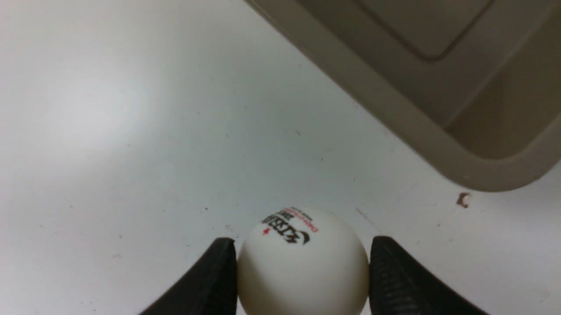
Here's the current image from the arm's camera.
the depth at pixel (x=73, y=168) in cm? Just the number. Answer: 28.6
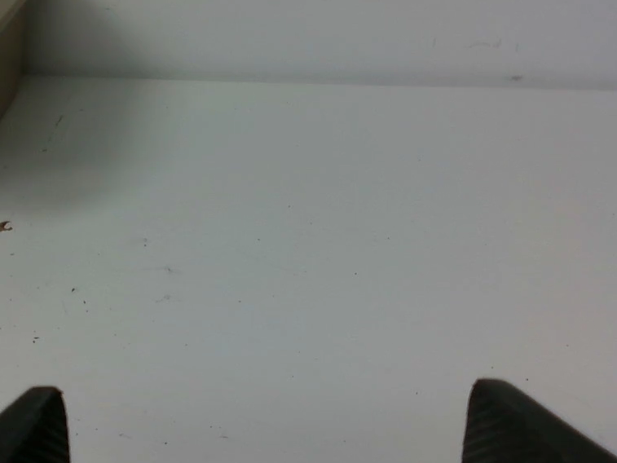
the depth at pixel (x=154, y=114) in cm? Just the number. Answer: 52.5
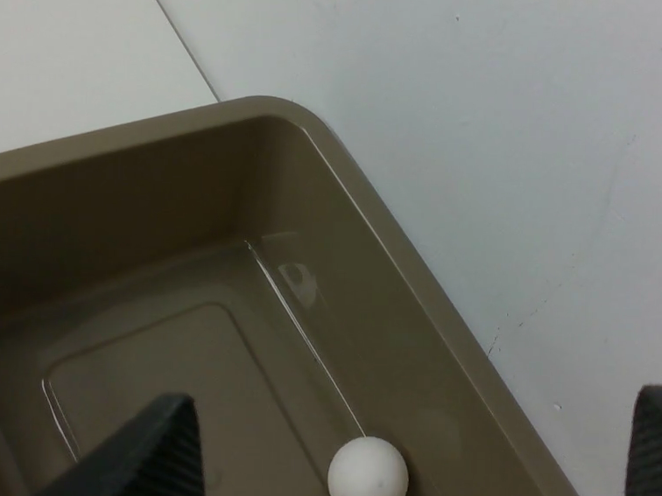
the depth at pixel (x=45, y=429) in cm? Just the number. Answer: 39.2
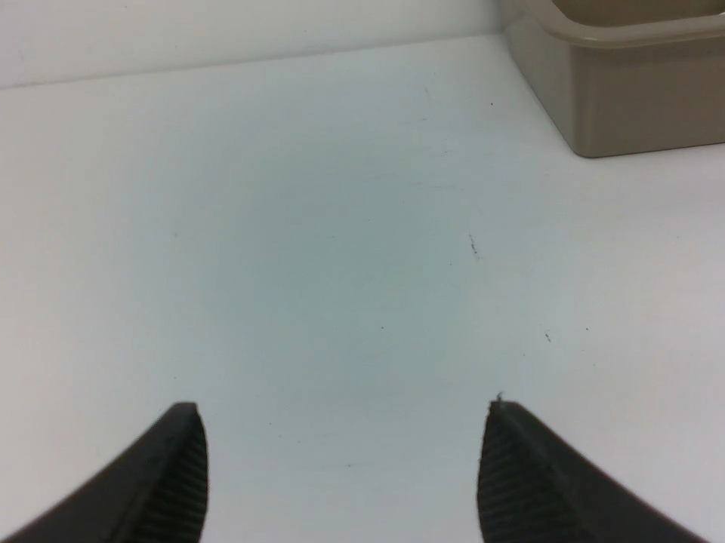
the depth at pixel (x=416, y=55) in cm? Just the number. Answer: 53.9
